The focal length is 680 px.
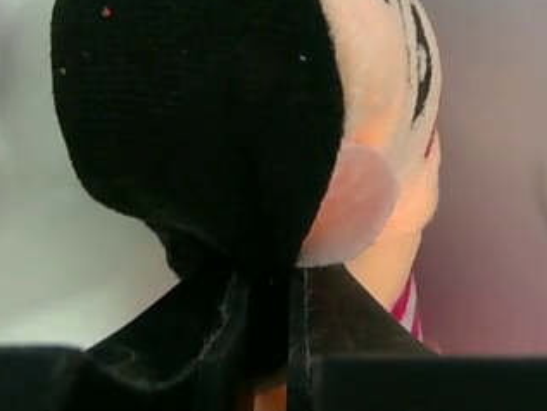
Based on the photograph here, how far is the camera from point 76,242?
193 millimetres

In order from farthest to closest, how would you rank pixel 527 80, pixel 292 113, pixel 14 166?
pixel 14 166
pixel 527 80
pixel 292 113

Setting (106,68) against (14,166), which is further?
(14,166)

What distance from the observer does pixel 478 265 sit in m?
0.200

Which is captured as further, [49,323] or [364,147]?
[49,323]

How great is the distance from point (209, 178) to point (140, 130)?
14 mm

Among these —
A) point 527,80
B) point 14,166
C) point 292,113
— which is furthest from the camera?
point 14,166

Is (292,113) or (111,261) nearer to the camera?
(292,113)

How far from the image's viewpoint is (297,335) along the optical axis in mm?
83

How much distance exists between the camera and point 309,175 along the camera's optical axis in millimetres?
105

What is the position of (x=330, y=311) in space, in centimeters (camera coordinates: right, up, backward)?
(0.7, -1.4, -9.0)

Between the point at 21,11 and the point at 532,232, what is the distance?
14.7cm

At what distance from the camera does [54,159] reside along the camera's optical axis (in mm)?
189

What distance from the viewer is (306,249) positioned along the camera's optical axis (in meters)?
0.111

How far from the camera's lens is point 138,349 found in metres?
0.079

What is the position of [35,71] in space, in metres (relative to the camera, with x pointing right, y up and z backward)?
(-0.064, 0.036, -0.184)

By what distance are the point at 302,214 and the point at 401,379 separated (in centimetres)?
7.4

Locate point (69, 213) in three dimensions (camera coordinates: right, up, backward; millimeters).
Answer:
(-56, -2, -192)

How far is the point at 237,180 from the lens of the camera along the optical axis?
107mm

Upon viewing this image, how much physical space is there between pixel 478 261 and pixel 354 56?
113 millimetres

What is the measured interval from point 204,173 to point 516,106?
0.097 meters

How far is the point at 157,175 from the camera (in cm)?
11.0

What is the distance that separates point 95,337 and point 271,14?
0.127 m
